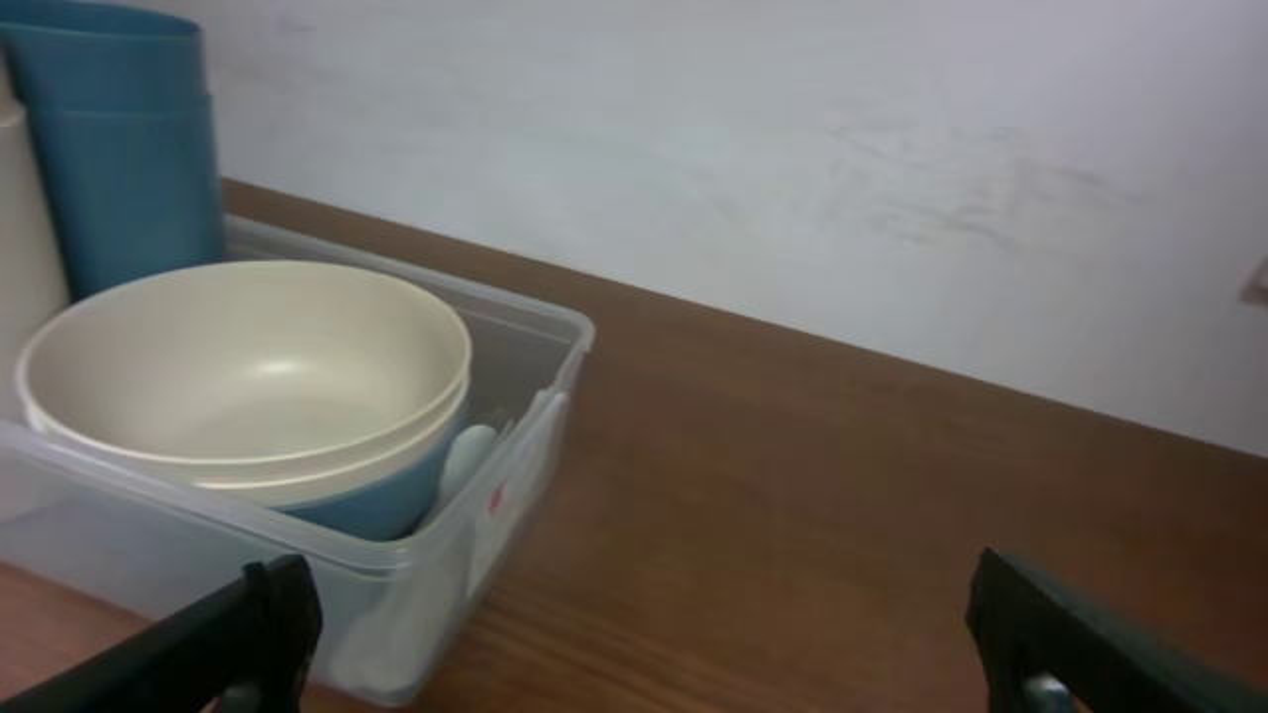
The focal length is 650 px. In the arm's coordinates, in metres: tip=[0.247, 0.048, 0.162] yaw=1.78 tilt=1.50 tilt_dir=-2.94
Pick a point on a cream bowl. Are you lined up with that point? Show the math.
Cream bowl: at (238, 377)
Going straight down, the gripper lands: below the image
Gap right in the image ≈ -0.186 m
Gap up in the image ≈ 0.220 m
Image right, in the arm's axes = (cos(yaw), sin(yaw)) = (cos(1.78), sin(1.78)) = (-0.208, 0.978)
Image up, in the arm's axes = (-sin(yaw), cos(yaw)) = (-0.978, -0.208)
Move = gap right × image right + gap up × image up = -0.186 × (-0.208, 0.978) + 0.220 × (-0.978, -0.208) = (-0.176, -0.228) m
Target = tip + move = (0.247, 0.048) + (-0.176, -0.228) = (0.071, -0.180) m
Distance to move = √((-0.176)² + (-0.228)²) = 0.288 m
Lined up (within 0.02 m)? 0.288 ≥ 0.02, so no
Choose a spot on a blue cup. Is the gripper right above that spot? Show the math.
Blue cup: at (119, 161)
Going straight down, the gripper lands: below the image
Gap right in the image ≈ -0.225 m
Gap up in the image ≈ 0.217 m
Image right, in the arm's axes = (cos(yaw), sin(yaw)) = (cos(1.78), sin(1.78)) = (-0.208, 0.978)
Image up, in the arm's axes = (-sin(yaw), cos(yaw)) = (-0.978, -0.208)
Move = gap right × image right + gap up × image up = -0.225 × (-0.208, 0.978) + 0.217 × (-0.978, -0.208) = (-0.165, -0.265) m
Target = tip + move = (0.247, 0.048) + (-0.165, -0.265) = (0.082, -0.217) m
Distance to move = √((-0.165)² + (-0.265)²) = 0.312 m
Lined up (within 0.02 m)? 0.312 ≥ 0.02, so no
